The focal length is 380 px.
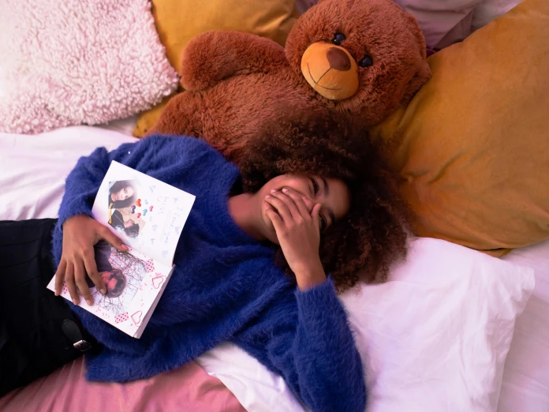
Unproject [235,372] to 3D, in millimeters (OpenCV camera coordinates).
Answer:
(-82, 350, 793)

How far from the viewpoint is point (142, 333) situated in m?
0.80

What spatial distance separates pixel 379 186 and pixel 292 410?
1.74 ft

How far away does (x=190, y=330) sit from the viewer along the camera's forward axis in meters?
0.84

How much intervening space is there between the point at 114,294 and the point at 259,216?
35 centimetres

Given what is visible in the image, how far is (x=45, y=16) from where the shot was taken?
103 cm

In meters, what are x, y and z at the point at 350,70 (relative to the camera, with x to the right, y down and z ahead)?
(0.16, -0.28, 0.80)

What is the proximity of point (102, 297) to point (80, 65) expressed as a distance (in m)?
0.66

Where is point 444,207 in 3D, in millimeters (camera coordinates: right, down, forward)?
(391, 3, 881)

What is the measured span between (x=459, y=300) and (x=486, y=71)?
0.49 m

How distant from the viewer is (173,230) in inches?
29.3

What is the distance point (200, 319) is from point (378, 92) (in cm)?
64

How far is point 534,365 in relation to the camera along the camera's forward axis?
78 centimetres

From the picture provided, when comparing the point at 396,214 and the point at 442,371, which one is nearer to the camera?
the point at 442,371

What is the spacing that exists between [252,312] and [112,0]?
0.93m

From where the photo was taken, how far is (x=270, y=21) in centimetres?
101

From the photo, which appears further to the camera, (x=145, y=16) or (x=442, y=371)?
(x=145, y=16)

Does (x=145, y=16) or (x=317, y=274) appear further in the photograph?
(x=145, y=16)

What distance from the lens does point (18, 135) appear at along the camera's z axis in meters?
1.03

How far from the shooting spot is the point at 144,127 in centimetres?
111

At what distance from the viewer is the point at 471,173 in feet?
2.73
